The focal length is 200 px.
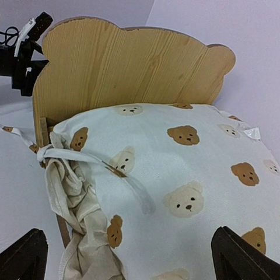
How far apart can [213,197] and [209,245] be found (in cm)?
4.7

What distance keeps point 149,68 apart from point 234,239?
0.274 metres

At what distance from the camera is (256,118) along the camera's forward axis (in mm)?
489

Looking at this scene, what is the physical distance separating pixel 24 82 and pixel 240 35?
535 mm

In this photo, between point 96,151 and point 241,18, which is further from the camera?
point 241,18

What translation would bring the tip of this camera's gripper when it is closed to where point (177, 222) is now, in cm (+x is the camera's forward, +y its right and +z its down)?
(7.6, 3.9, 2.2)

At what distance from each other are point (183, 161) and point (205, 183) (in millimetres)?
32

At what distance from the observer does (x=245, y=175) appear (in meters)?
0.200

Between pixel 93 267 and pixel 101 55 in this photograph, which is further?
pixel 101 55

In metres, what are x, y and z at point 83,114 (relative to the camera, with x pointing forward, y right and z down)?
(0.272, -0.080, -0.036)

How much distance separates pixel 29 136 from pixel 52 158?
18.2 centimetres

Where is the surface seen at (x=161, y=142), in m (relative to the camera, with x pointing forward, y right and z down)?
(0.221, 0.024, 0.003)

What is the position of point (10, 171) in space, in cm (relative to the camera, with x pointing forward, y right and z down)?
(31.1, -23.7, 5.7)

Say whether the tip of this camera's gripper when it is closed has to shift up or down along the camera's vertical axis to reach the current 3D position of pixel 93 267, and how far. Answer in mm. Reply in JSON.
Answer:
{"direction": "down", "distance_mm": 73}

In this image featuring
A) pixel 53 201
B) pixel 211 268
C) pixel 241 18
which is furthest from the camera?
pixel 241 18

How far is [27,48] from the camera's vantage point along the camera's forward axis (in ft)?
1.029

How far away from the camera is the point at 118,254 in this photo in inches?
6.94

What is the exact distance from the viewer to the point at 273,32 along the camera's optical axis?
1.230 ft

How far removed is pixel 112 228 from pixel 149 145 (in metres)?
0.097

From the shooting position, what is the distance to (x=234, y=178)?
195mm

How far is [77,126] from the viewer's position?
275 millimetres

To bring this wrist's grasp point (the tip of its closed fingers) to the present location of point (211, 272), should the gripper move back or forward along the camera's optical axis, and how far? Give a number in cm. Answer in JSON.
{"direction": "forward", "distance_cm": 4.2}

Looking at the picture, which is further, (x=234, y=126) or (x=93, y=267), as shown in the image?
(x=234, y=126)

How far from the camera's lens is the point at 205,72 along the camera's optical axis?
1.171 ft

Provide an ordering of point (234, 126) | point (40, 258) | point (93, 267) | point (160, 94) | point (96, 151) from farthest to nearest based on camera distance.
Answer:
1. point (160, 94)
2. point (234, 126)
3. point (96, 151)
4. point (93, 267)
5. point (40, 258)

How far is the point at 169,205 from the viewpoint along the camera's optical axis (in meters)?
0.181

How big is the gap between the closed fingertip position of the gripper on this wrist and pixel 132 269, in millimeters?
98
